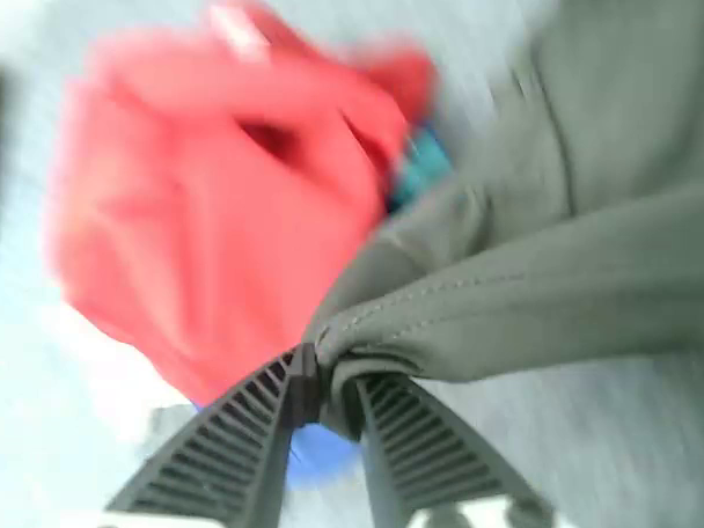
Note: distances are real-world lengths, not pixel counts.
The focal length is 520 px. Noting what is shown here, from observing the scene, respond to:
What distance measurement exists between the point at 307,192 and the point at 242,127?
0.047m

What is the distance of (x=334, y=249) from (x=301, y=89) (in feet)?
0.240

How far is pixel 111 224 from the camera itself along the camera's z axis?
21.7cm

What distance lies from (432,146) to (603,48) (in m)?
0.102

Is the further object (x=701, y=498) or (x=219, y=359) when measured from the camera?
(x=701, y=498)

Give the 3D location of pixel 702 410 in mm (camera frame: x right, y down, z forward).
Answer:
(165, 69, 245)

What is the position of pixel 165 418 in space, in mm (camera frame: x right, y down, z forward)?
(-124, 103, 349)

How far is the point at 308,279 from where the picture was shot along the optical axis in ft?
0.668

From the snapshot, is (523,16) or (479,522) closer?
(479,522)

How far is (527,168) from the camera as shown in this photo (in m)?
0.268

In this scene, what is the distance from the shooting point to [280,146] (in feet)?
0.759

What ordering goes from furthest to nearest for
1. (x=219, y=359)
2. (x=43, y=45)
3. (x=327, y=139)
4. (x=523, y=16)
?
(x=43, y=45) → (x=523, y=16) → (x=327, y=139) → (x=219, y=359)

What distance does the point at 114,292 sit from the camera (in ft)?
0.781

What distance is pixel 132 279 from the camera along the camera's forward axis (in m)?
0.211

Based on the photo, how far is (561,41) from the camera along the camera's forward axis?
0.291 metres

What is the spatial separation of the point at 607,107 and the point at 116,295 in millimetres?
257

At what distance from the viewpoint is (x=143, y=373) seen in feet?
1.024

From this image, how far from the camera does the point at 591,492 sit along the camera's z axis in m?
0.252

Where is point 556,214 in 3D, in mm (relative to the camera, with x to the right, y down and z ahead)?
(100, -24, 255)

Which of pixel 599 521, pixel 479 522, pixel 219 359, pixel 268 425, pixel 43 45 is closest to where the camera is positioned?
pixel 479 522

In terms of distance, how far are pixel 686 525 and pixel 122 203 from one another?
28.7cm

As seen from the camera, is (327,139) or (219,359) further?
(327,139)

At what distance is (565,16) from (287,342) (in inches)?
9.45
